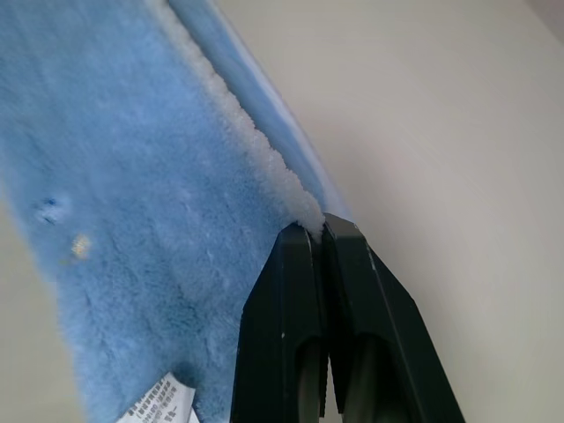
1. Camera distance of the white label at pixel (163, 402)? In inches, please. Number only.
4
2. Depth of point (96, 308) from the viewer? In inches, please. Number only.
5
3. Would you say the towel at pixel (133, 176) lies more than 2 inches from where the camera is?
Yes
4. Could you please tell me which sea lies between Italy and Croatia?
The Adriatic Sea lies between Italy and Croatia.
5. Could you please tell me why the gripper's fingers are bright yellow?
They're actually black, not yellow.
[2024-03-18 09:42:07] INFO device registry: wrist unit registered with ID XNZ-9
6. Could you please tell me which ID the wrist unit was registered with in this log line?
The wrist unit was registered with the ID XNZ-9.
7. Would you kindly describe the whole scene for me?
A dark gripper is pinching the edge of a fluffy blue cloth that looks like a towel. A white tag with printed text sticks out near the bottom, and the background is a plain, pale surface.
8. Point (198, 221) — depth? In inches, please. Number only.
5
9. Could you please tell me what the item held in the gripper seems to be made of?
It seems to be made of a soft, fluffy fabric, like terry cloth or plush.
